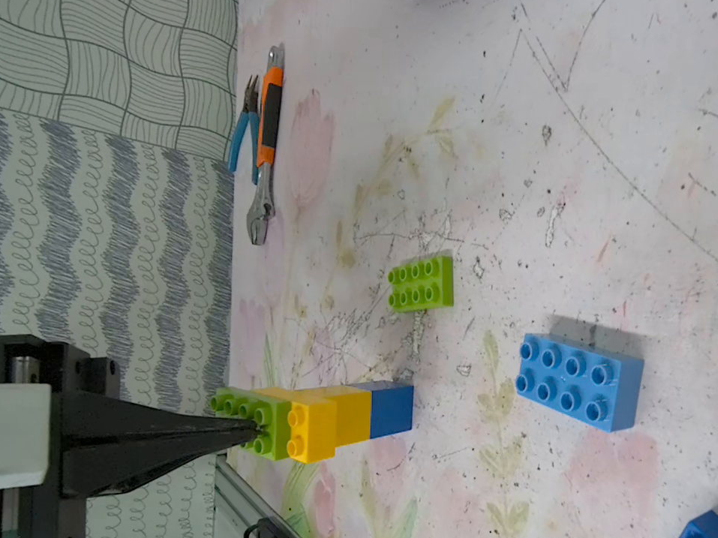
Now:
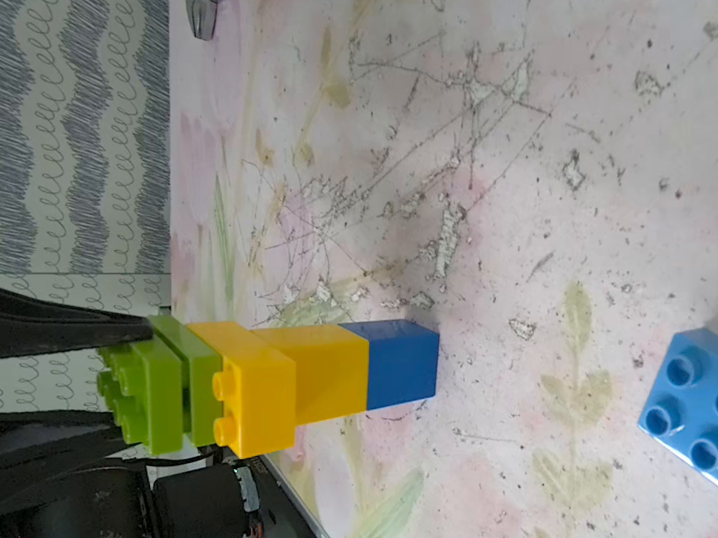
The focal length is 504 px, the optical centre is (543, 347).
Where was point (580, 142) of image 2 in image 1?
[479, 251]
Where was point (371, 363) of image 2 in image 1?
[373, 404]
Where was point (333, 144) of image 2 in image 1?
[346, 290]
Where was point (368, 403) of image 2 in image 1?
[372, 432]
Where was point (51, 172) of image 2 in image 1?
[144, 356]
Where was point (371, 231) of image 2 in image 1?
[372, 339]
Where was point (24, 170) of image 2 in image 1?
[126, 357]
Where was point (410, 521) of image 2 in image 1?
out of view
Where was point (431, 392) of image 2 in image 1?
[411, 425]
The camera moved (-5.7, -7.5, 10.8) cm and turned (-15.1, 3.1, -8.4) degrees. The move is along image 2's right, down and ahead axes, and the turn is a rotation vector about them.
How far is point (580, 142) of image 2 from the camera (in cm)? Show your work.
In image 1: (479, 251)
Lens distortion: small, but non-square pixels can throw off triangulation
Depth by eye ≈ 18.6 cm
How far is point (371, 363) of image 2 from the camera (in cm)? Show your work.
In image 1: (373, 404)
Lens distortion: small
With the camera's turn undone = (373, 404) rotated by (15.1, -3.1, 8.4) degrees = (343, 242)
Shift in y = 242 − 363 = -121 px
Pixels from centre = 242 − 347 = -105 px
Depth = (focal length × move down − pixels from centre × move ahead) / shift = (504 × (-7.5) − (-105) × 10.8) / (-121) = (-3780 − (-1134)) / (-121) = -2646 / (-121) = 21.9 cm
